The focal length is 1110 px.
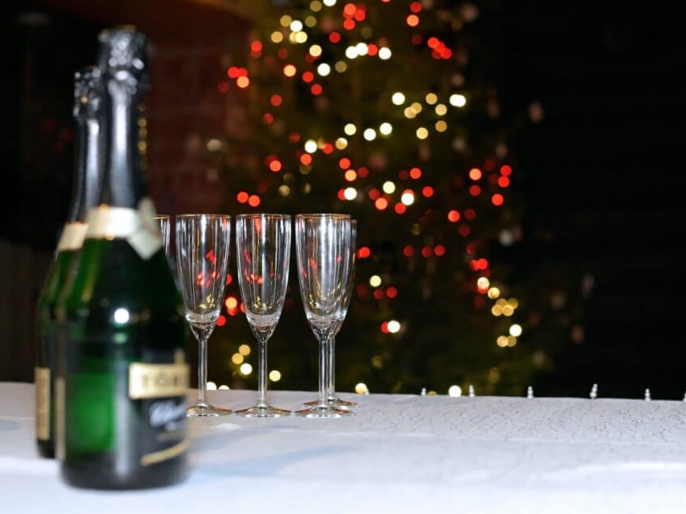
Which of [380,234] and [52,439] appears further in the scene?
[380,234]

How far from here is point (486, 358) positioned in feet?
10.5

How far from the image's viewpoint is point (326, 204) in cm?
315

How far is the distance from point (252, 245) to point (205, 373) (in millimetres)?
155

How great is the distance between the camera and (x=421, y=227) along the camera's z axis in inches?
126

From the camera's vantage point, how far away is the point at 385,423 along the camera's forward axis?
1023mm

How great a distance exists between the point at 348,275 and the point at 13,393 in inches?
19.4

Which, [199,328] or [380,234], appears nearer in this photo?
[199,328]

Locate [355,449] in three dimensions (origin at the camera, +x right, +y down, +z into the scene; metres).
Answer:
(0.01, 0.15, 0.86)

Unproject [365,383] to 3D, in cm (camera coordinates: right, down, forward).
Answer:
(6, 35, 310)

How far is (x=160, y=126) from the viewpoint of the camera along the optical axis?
12.5 feet

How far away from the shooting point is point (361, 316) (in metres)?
3.07

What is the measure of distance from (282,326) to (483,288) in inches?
23.6

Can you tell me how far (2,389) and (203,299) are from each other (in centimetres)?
44

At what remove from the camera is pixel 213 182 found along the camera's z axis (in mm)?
3653

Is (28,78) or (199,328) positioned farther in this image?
(28,78)

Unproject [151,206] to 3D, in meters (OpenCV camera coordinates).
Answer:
(-0.12, -0.03, 0.70)

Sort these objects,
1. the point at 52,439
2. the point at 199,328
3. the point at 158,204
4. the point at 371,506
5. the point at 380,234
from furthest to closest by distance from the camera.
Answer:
1. the point at 158,204
2. the point at 380,234
3. the point at 199,328
4. the point at 52,439
5. the point at 371,506

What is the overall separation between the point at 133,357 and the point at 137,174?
11 centimetres

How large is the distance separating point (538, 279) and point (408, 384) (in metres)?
0.56

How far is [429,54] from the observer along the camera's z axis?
11.3ft

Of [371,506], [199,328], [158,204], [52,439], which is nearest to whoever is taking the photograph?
[371,506]

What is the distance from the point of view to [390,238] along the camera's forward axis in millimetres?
3131
